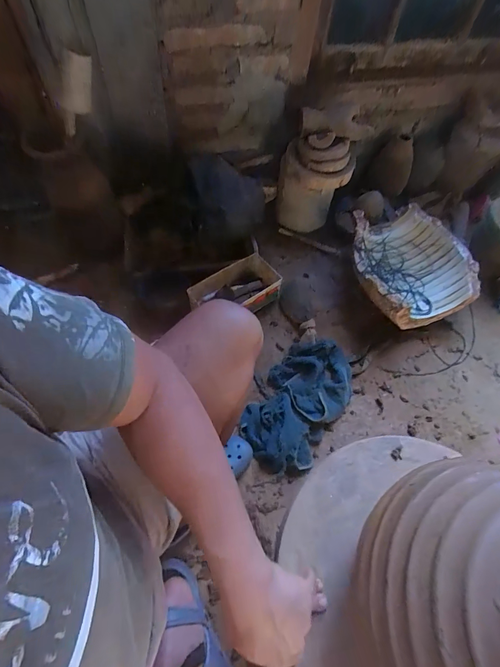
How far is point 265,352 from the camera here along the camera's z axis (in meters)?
0.869

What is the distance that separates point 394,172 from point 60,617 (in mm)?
1314

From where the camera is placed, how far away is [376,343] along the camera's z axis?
0.961 meters

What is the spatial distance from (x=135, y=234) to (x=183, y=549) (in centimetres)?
89.8

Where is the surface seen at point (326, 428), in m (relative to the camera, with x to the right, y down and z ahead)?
(0.182, 0.228, 0.802)

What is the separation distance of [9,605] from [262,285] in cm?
86.3

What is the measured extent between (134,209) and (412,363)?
3.176 ft

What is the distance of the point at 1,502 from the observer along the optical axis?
0.175 m

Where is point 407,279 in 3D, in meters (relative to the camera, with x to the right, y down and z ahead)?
(0.475, -0.164, 1.015)

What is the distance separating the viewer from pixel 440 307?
35.95 inches

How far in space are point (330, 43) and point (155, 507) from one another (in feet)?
3.665

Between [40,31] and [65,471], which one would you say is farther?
[40,31]

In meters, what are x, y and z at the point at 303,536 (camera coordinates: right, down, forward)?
(0.076, 0.289, 0.479)

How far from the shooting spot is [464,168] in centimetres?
105.9

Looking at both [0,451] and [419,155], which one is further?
[419,155]

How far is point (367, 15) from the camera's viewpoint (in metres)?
0.852

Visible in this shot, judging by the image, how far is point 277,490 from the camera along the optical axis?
74.7cm

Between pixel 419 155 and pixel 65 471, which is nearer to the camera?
pixel 65 471

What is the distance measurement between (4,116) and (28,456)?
3.389 ft

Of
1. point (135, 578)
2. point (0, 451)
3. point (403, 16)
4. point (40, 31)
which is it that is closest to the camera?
point (0, 451)

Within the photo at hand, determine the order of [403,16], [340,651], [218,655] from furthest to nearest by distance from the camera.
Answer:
[403,16] → [218,655] → [340,651]

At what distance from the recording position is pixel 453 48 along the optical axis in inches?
38.38

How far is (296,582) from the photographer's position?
38.2 centimetres
